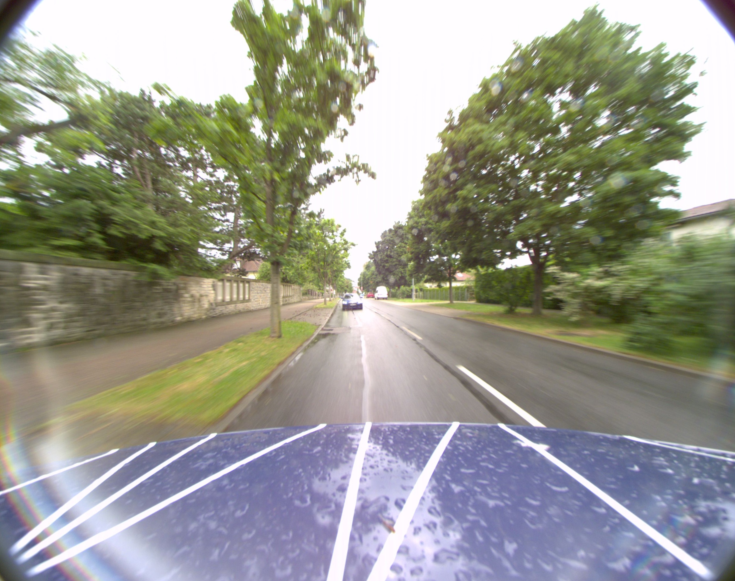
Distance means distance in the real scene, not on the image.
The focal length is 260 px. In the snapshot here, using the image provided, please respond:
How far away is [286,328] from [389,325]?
4.81 meters

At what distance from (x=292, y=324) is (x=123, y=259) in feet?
20.9

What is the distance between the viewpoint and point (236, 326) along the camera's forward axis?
11.0 m

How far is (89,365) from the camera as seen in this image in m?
5.14

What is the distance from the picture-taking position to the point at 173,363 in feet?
18.2

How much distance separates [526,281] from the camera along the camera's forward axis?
1387 centimetres

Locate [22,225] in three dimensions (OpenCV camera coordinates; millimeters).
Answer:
(-9328, -1736, 7074)

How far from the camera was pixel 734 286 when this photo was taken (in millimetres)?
3755

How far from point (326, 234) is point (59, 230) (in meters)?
21.5

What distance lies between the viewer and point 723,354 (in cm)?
462

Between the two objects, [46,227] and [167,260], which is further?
[167,260]

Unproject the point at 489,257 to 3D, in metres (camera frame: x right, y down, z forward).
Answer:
(4.70, -1.26, 9.97)

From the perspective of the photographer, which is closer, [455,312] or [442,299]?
[455,312]

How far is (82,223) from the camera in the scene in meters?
7.44

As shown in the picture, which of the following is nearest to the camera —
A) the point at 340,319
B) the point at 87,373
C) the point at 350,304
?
the point at 87,373

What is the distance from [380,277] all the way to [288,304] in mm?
29828

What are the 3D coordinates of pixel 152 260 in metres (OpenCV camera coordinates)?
(-9.40, -1.32, 11.37)

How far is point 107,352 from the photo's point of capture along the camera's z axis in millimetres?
6187

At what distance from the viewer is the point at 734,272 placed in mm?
3742

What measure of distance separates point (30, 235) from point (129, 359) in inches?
237

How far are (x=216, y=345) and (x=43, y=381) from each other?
3280mm

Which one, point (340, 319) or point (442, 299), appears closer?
point (340, 319)

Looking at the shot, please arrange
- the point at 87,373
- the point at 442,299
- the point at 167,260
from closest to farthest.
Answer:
the point at 87,373 < the point at 167,260 < the point at 442,299
